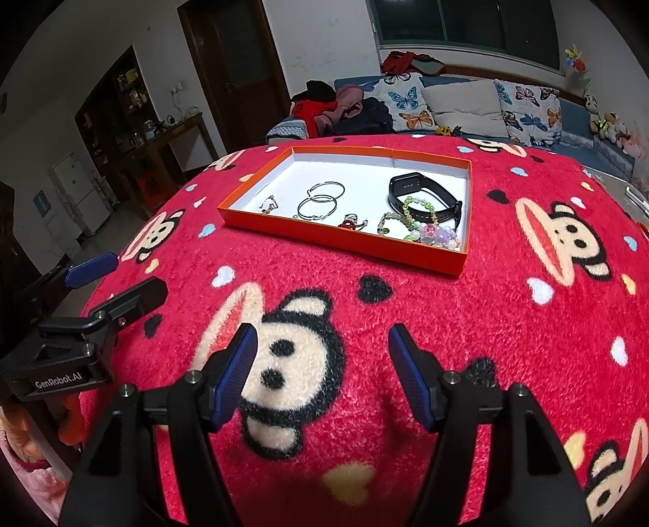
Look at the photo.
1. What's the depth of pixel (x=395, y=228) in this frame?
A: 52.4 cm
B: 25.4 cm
B
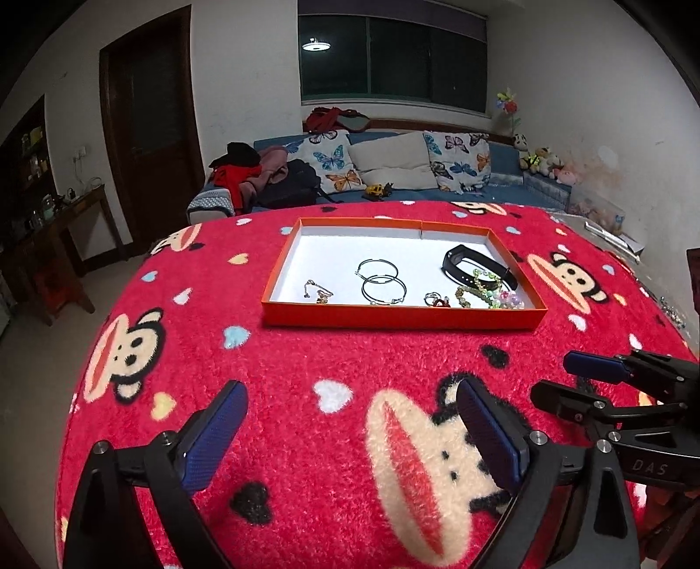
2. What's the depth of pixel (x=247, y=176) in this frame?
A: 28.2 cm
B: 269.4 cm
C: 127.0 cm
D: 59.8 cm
C
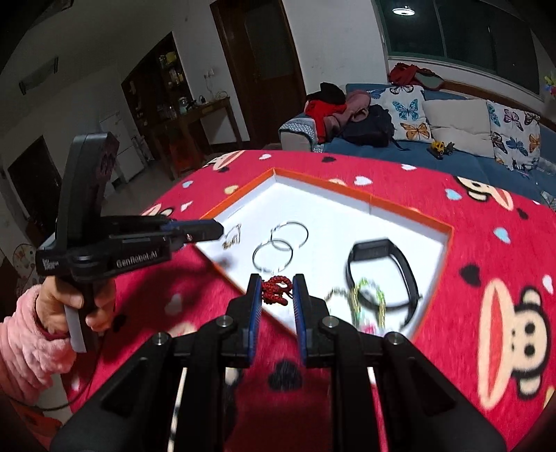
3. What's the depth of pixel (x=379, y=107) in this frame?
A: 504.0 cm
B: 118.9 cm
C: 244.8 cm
B
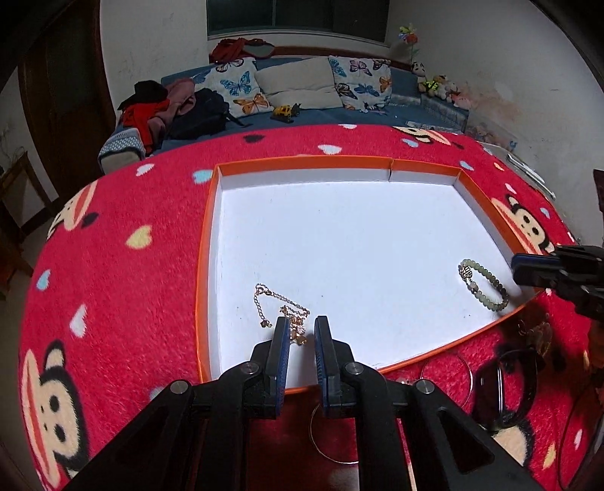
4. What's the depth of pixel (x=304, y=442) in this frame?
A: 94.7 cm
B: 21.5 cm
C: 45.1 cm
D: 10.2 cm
D
